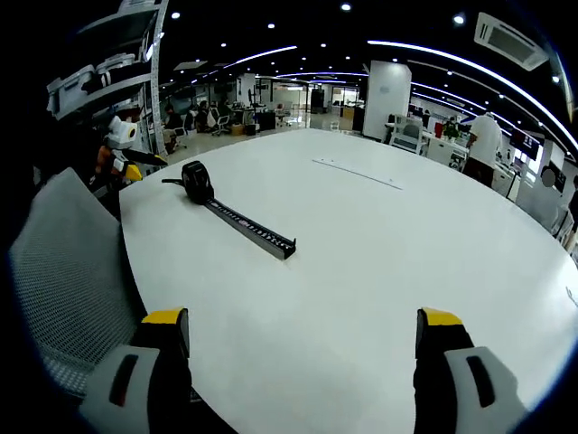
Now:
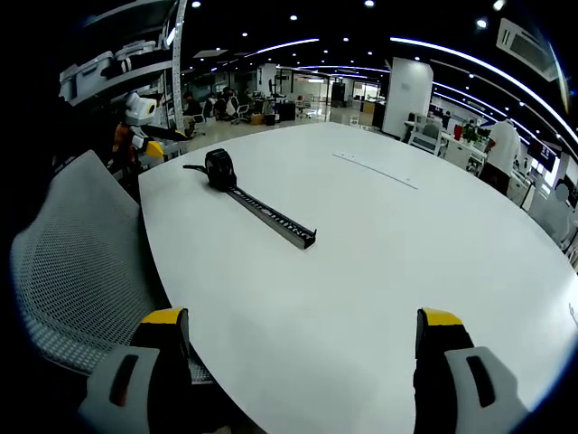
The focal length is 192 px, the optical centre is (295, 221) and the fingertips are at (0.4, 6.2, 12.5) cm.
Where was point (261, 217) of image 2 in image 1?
[239, 229]
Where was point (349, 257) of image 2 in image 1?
[332, 264]
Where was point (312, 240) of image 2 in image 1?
[292, 249]
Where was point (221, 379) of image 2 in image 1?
[211, 394]
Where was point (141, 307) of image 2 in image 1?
[123, 326]
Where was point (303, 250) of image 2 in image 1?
[283, 261]
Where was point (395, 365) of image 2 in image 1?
[395, 364]
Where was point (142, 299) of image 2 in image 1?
[123, 318]
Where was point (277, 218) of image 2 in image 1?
[255, 229]
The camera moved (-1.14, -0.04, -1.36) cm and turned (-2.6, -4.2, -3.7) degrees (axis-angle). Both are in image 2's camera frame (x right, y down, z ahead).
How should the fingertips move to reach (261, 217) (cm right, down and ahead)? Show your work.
Same point in image 1: (239, 229)
Lens distortion: small
With the camera's turn undone = (239, 229) rotated by (2.6, 4.2, 3.7) degrees = (254, 217)
Shift in x = 254 - 261 = -7 px, too small to triangulate
Depth by eye ≈ 33.7 cm
Right of the camera ≈ -6.1 cm
Down from the camera ≈ -0.8 cm
From the fingertips = (right, down, depth) - fingertips = (-6.1, -0.8, 33.7) - (0.4, 6.2, 12.5) = (-6.5, -7.0, 21.2) cm
If I closed now, would that point be between the fingertips? no
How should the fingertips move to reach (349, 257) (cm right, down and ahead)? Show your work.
Same point in image 1: (332, 264)
Lens distortion: small
With the camera's turn undone = (332, 264) rotated by (2.6, 4.2, 3.7) degrees = (344, 258)
Shift in x = 344 - 349 = -5 px, too small to triangulate
Depth by eye ≈ 27.8 cm
Right of the camera ≈ 8.0 cm
Down from the camera ≈ 5.3 cm
From the fingertips = (right, down, depth) - fingertips = (8.0, 5.3, 27.8) - (0.4, 6.2, 12.5) = (7.6, -0.9, 15.3) cm
If I closed now, would that point be between the fingertips? no
